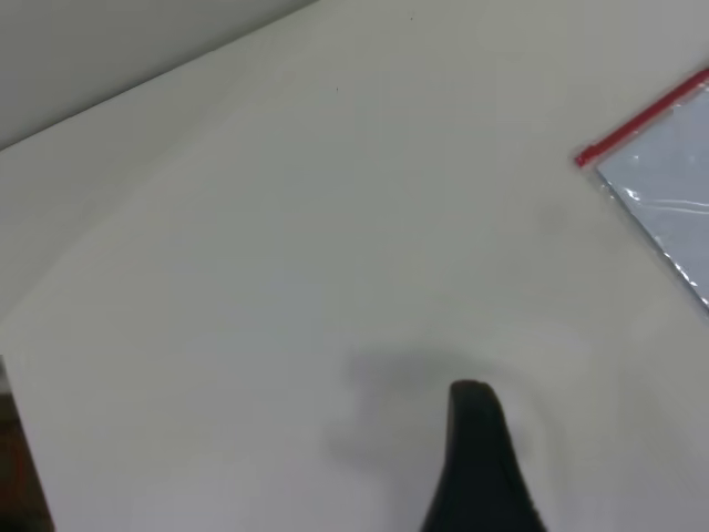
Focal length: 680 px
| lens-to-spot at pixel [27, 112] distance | 663 mm |
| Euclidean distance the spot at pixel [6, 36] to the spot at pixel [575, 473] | 589 mm |
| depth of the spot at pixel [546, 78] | 614 mm |
